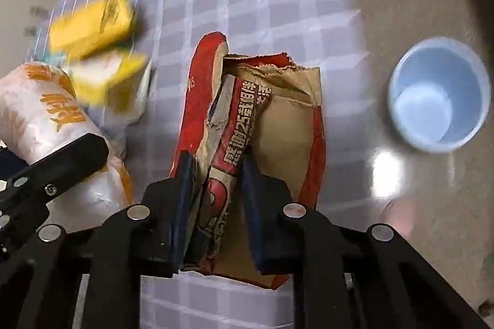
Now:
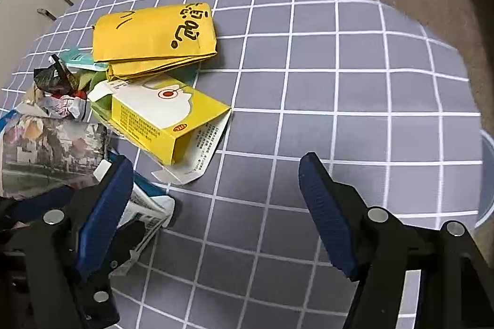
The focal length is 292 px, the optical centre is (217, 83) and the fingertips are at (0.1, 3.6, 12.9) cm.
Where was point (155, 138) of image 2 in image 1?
[100, 96]
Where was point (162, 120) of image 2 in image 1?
[101, 81]
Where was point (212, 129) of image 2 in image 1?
[141, 78]
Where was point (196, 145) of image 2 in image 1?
[134, 93]
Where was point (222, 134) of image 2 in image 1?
[149, 80]
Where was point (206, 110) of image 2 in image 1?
[131, 65]
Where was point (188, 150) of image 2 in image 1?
[131, 98]
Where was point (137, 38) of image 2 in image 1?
[77, 29]
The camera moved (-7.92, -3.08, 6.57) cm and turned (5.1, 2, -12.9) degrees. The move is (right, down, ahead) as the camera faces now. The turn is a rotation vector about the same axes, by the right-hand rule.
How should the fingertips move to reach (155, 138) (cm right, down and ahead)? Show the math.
Same point in image 1: (100, 96)
Lens distortion: too large to triangulate
Depth ≈ 17.7 cm
Right of the camera ≈ -3.8 cm
Down from the camera ≈ 3.5 cm
Offset = (right, down, depth) - fingertips = (-3.8, 3.5, 17.7) - (0.1, 3.6, 12.9) = (-3.9, -0.1, 4.8) cm
Between the fingers? no
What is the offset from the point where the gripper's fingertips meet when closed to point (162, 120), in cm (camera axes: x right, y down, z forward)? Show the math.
Same point in image 1: (101, 81)
Lens distortion: too large to triangulate
Depth ≈ 18.2 cm
Right of the camera = (x - centre x) × depth / focal length = (162 - 217) × 18.2 / 292 = -3.4 cm
Down from the camera = (y - centre y) × depth / focal length = (120 - 83) × 18.2 / 292 = 2.3 cm
Offset = (right, down, depth) - fingertips = (-3.4, 2.3, 18.2) - (0.1, 3.6, 12.9) = (-3.5, -1.3, 5.3) cm
Between the fingers? no
